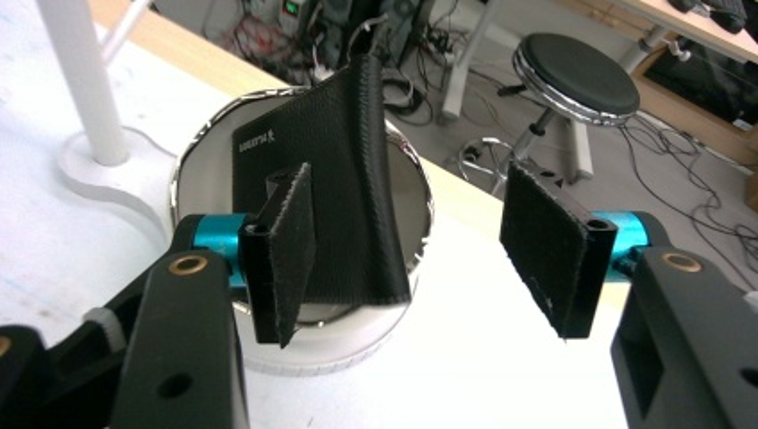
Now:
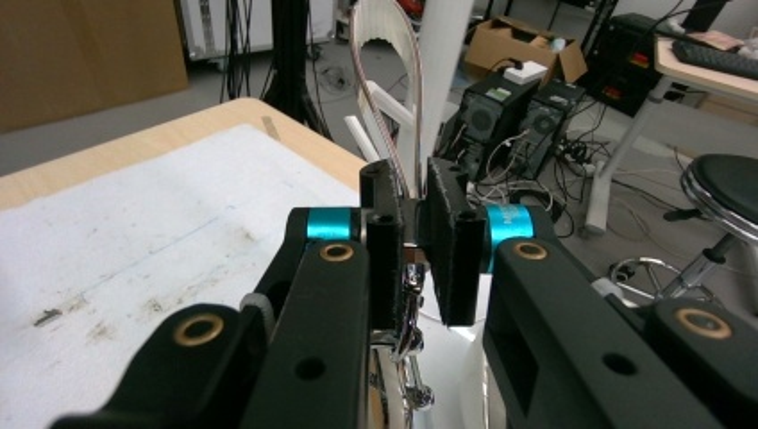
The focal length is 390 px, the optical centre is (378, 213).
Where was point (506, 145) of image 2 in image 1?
[366, 30]
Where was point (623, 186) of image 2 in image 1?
[479, 77]
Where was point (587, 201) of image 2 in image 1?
[445, 89]
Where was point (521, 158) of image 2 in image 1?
[382, 45]
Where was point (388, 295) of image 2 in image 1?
on the gripper
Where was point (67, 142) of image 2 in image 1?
out of view
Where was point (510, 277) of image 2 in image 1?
on the gripper
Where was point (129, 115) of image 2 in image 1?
out of view
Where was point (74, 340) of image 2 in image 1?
out of view
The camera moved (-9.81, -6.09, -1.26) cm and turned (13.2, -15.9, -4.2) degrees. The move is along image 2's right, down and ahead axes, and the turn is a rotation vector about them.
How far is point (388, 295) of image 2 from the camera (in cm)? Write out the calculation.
In image 1: it moves with the camera, so can't triangulate
Depth ≈ 9.2 cm
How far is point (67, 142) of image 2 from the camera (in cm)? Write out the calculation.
In image 1: out of view, so can't triangulate
Depth ≈ 156.9 cm
